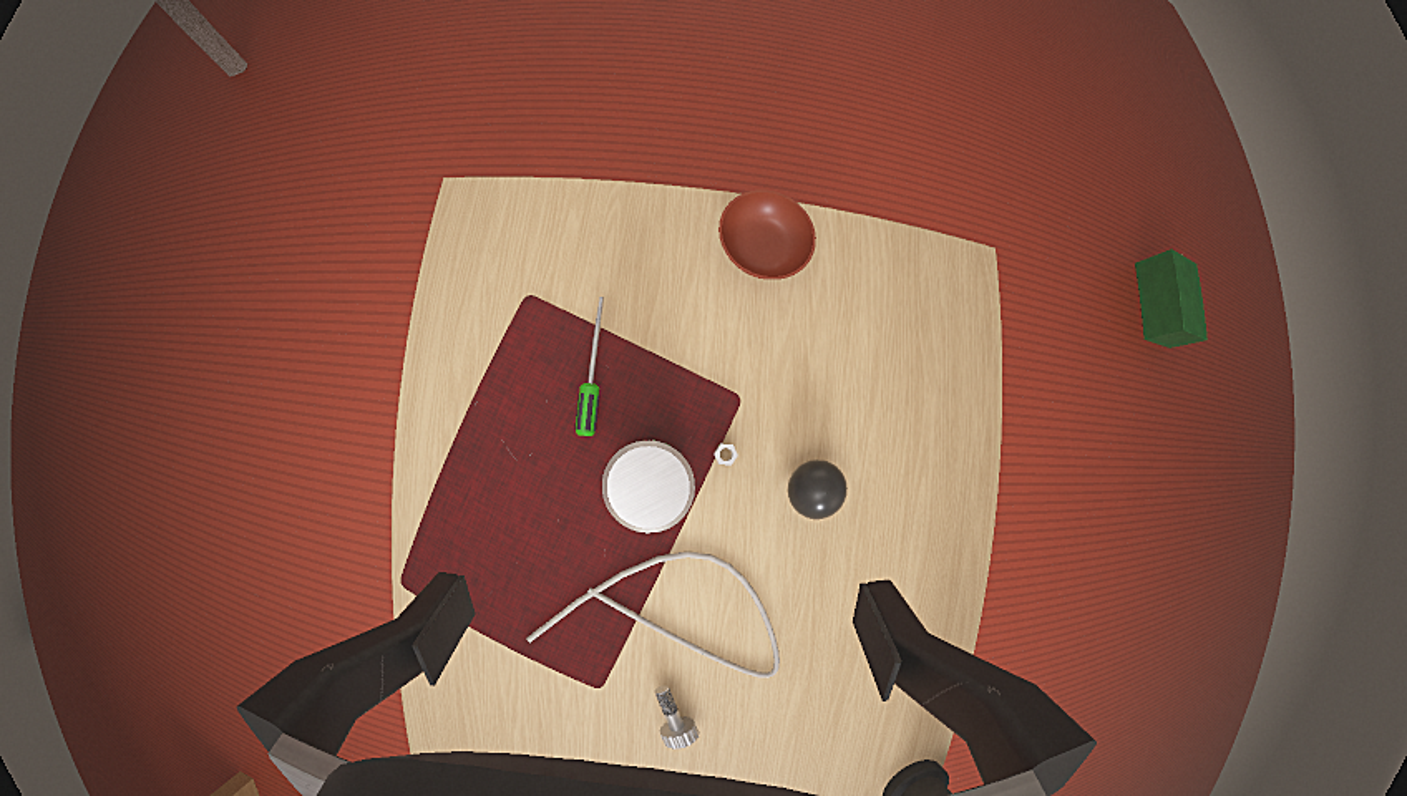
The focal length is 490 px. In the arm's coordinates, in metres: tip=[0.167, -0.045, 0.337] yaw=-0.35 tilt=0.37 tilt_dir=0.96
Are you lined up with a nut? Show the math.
Nut: pixel (732, 456)
Going straight down, the gripper lands at: (653, 492)
Offset right in the picture ≈ 0.073 m
Offset up in the picture ≈ 0.020 m
Picture right, in the arm's axes = (cos(yaw), sin(yaw)) = (cos(-0.35), sin(-0.35)) = (0.939, -0.343)
Picture up, in the arm's axes = (-sin(yaw), cos(yaw)) = (0.343, 0.939)
Move = offset right × picture right + offset up × picture up = 0.073 × (0.939, -0.343) + 0.020 × (0.343, 0.939) = (0.075, -0.006) m
Target = tip + move = (0.167, -0.045) + (0.075, -0.006) = (0.242, -0.051) m
Distance to move = √(0.075² + (-0.006)²) = 0.075 m
Lined up (within 0.02 m)? 0.075 ≥ 0.02, so no
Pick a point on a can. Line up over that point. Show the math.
Can: pixel (647, 486)
Going straight down, the gripper lands at: (653, 492)
Offset right in the picture ≈ -0.004 m
Offset up in the picture ≈ 0.004 m
Picture right, in the arm's axes = (cos(yaw), sin(yaw)) = (cos(-0.35), sin(-0.35)) = (0.939, -0.343)
Picture up, in the arm's axes = (-sin(yaw), cos(yaw)) = (0.343, 0.939)
Move = offset right × picture right + offset up × picture up = -0.004 × (0.939, -0.343) + 0.004 × (0.343, 0.939) = (-0.002, 0.005) m
Target = tip + move = (0.167, -0.045) + (-0.002, 0.005) = (0.165, -0.040) m
Distance to move = √((-0.002)² + 0.005²) = 0.005 m
Lined up to begin with (within 0.02 m)? 0.005 < 0.02, so yes
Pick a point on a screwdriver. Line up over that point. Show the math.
Screwdriver: pixel (589, 388)
Going straight down, the gripper lands at: (653, 492)
Offset right in the picture ≈ -0.058 m
Offset up in the picture ≈ 0.083 m
Picture right, in the arm's axes = (cos(yaw), sin(yaw)) = (cos(-0.35), sin(-0.35)) = (0.939, -0.343)
Picture up, in the arm's axes = (-sin(yaw), cos(yaw)) = (0.343, 0.939)
Move = offset right × picture right + offset up × picture up = -0.058 × (0.939, -0.343) + 0.083 × (0.343, 0.939) = (-0.026, 0.098) m
Target = tip + move = (0.167, -0.045) + (-0.026, 0.098) = (0.141, 0.053) m
Distance to move = √((-0.026)² + 0.098²) = 0.101 m
Lined up to begin with (within 0.02 m)? 0.101 ≥ 0.02, so no
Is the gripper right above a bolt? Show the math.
Bolt: pixel (676, 725)
Going straight down, the gripper lands at: (653, 492)
Offset right in the picture ≈ 0.016 m
Offset up in the picture ≈ -0.254 m
Picture right, in the arm's axes = (cos(yaw), sin(yaw)) = (cos(-0.35), sin(-0.35)) = (0.939, -0.343)
Picture up, in the arm's axes = (-sin(yaw), cos(yaw)) = (0.343, 0.939)
Move = offset right × picture right + offset up × picture up = 0.016 × (0.939, -0.343) + (-0.254) × (0.343, 0.939) = (-0.072, -0.244) m
Target = tip + move = (0.167, -0.045) + (-0.072, -0.244) = (0.095, -0.289) m
Distance to move = √((-0.072)² + (-0.244)²) = 0.254 m
Lined up (within 0.02 m)? 0.254 ≥ 0.02, so no
